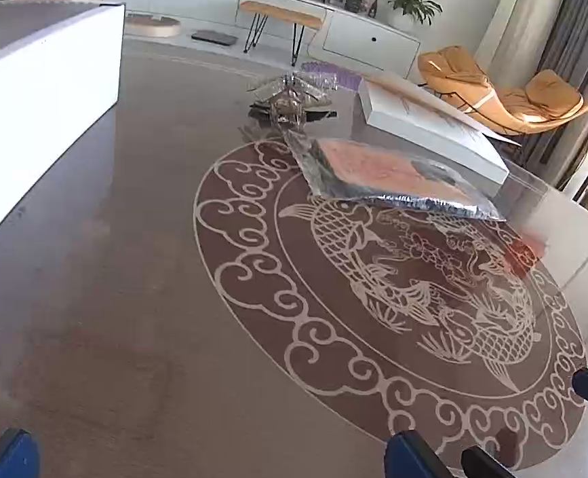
Question: I'd like the distance from the camera to the orange lounge chair at x=504, y=96. Give it in centimeters.
Answer: 217.3 cm.

Question: How far does the white flat box at x=429, y=130 sit from the crumpled silvery wrapper at x=294, y=92 in centimeters?
Answer: 20.5 cm.

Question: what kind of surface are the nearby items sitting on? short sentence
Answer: They're on a glossy brown tabletop with a round fish and cloud pattern.

Question: Which one is closer up, the white flat box at x=429, y=130 or the crumpled silvery wrapper at x=294, y=92?
Answer: The crumpled silvery wrapper.

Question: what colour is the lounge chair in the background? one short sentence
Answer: The lounge chair is orange-tan.

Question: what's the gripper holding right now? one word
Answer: Nothing

